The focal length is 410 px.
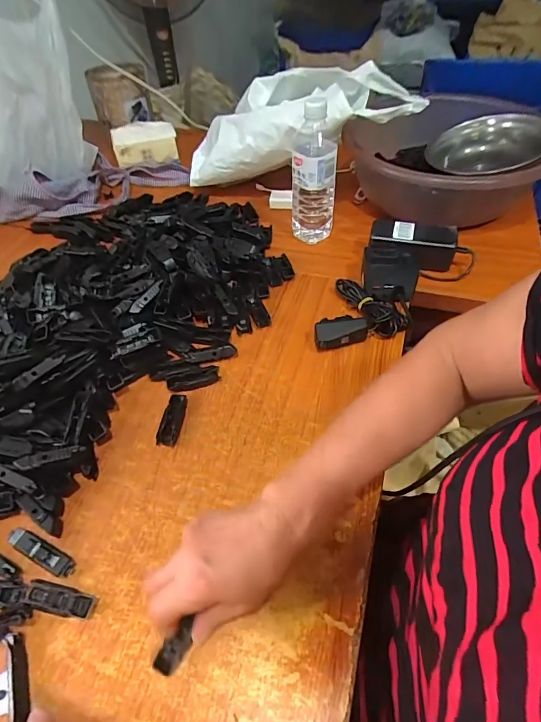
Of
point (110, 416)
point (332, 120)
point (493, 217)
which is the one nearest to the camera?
point (110, 416)

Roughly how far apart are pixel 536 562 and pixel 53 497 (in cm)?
41.9

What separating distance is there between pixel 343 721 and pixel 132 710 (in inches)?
6.54

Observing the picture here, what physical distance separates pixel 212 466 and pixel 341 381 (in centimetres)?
19.2

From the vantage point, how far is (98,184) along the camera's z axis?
0.838 meters

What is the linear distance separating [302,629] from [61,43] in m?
0.951

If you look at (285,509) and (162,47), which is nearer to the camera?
(285,509)

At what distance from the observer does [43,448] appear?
0.429 meters

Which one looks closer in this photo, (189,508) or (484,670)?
(484,670)

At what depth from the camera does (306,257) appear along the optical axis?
0.672 meters

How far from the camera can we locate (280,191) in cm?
77.6

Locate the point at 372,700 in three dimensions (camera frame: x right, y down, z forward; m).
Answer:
(0.094, 0.311, 0.372)

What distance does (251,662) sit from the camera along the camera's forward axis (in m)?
0.338

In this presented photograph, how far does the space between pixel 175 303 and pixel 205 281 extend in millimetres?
54

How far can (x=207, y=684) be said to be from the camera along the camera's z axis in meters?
0.331

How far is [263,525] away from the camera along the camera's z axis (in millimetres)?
323

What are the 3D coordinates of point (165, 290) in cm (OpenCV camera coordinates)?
(-14.7, -9.8, 56.7)

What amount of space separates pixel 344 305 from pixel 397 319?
83mm

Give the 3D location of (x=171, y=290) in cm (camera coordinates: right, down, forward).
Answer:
(-13.7, -9.8, 56.4)

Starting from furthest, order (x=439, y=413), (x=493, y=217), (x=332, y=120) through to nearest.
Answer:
(x=493, y=217) → (x=332, y=120) → (x=439, y=413)

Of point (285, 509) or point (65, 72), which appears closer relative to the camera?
point (285, 509)

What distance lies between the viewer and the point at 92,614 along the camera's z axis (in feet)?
1.200

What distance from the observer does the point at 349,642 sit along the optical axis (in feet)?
1.130
